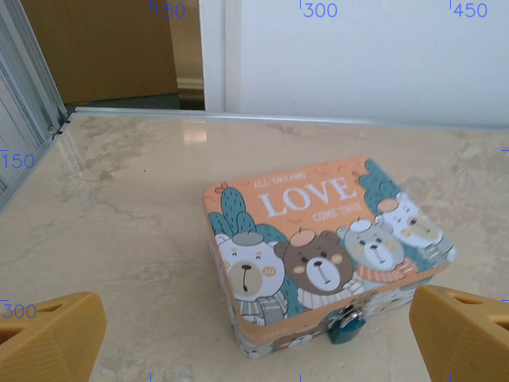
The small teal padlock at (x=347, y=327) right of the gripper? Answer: yes
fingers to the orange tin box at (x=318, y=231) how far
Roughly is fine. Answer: approx. 0.16m
